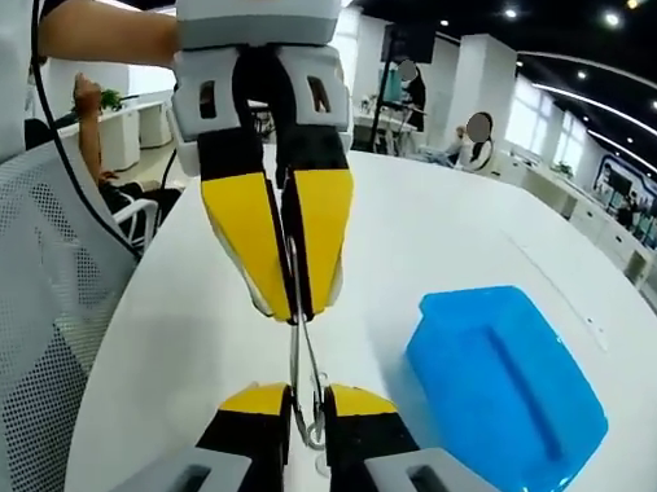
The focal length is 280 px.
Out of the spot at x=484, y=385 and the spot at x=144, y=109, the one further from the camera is the spot at x=144, y=109.
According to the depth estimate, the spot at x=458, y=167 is 200.6 centimetres from the camera.
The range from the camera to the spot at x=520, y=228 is 50.8 centimetres.
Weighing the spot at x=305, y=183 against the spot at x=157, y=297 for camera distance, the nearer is the spot at x=305, y=183.
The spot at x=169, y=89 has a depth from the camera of 334.6 centimetres.
